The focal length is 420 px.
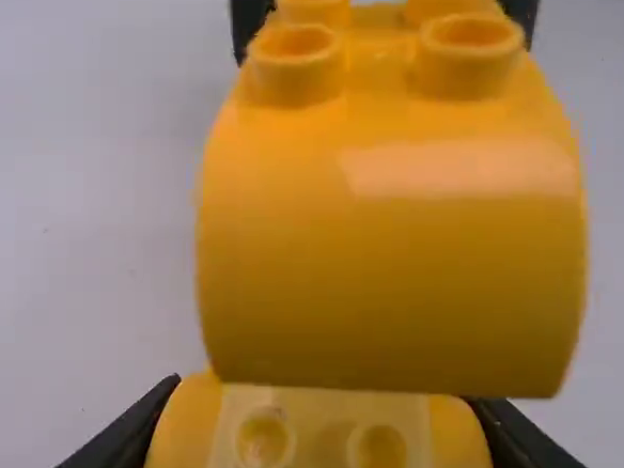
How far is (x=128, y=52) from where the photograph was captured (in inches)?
8.45

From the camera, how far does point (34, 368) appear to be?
0.108 m

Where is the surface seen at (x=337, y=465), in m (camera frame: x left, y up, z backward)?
(-0.003, -0.032, -0.057)

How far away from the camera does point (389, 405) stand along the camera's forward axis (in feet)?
0.197

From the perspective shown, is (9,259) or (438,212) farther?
(9,259)

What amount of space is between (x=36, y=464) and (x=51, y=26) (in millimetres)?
232

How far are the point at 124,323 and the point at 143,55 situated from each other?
15.5 cm

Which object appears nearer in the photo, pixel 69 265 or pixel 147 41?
pixel 69 265

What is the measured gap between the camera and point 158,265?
0.130m

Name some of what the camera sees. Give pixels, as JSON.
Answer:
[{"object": "curved yellow block", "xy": [391, 252]}]

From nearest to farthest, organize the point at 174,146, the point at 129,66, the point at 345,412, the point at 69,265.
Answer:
the point at 345,412, the point at 69,265, the point at 174,146, the point at 129,66

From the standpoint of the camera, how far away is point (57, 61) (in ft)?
0.684

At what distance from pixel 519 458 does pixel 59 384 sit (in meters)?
0.106

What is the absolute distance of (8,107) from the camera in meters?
0.183

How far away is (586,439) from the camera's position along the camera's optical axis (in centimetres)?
9.9

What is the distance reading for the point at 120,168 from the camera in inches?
6.24

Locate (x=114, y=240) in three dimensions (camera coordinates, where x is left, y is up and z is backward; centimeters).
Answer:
(6.4, -0.2, -13.6)

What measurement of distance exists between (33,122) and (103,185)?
0.182 feet
